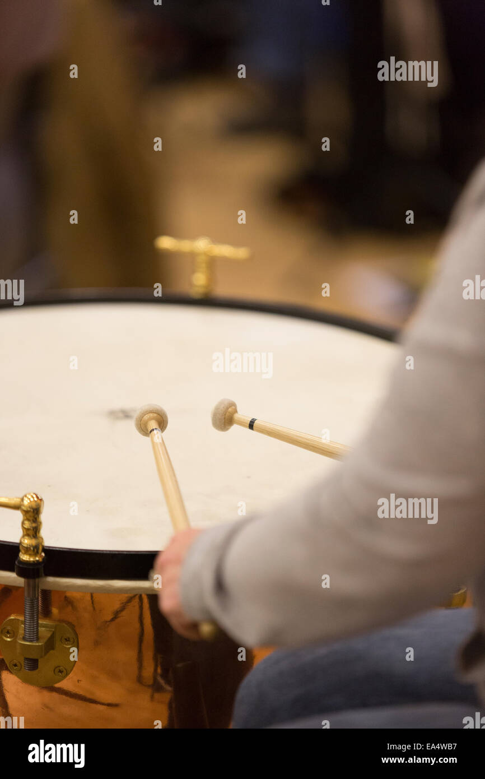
How much farther from the camera is point (x=52, y=350) than the threaded metal rod near (x=31, y=618)? Reply in plain English.
Approximately 2.2 feet.
How much farther from the camera is point (x=261, y=344) than point (x=52, y=582)? Reply in plain English.
Approximately 2.3 feet.
How far off is the timpani mallet near (x=167, y=478) from whoever took this picture? Reply in plain English.
About 4.6 feet.
How far back from the lens is point (x=8, y=610)? Reply in plain English.
Point (x=8, y=610) sits about 4.9 feet away.
